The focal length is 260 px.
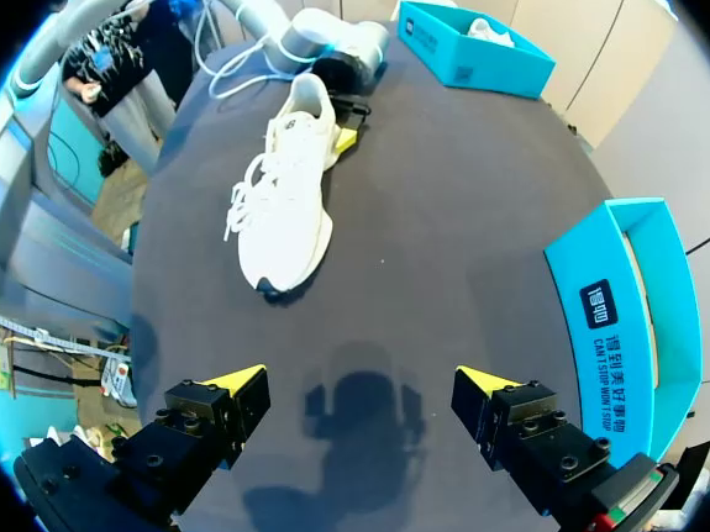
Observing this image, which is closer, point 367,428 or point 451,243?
point 367,428

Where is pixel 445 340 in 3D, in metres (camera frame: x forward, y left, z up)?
(0.277, -0.103, -0.084)

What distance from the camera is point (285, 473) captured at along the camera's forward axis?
22.4 centimetres

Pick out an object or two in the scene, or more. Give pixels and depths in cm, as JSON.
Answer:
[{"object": "shoe", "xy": [289, 195], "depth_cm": 27.4}]

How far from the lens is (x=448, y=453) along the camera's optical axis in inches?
8.99

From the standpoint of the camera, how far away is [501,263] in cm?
30.7

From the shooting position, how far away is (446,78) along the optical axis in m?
0.437

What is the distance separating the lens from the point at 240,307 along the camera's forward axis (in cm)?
29.5

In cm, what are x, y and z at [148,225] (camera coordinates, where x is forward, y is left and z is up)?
(34.6, 36.2, 7.6)

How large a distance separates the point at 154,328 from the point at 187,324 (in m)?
0.066

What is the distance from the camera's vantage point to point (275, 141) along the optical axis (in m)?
0.293

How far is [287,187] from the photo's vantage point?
0.276m

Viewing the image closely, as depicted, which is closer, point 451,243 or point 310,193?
point 310,193

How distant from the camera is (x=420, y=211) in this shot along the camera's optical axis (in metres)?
0.335

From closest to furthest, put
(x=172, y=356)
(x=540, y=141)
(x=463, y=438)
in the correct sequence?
(x=463, y=438)
(x=172, y=356)
(x=540, y=141)

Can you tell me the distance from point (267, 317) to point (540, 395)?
0.923 feet

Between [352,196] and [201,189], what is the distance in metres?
0.253

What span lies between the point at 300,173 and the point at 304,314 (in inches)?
6.36
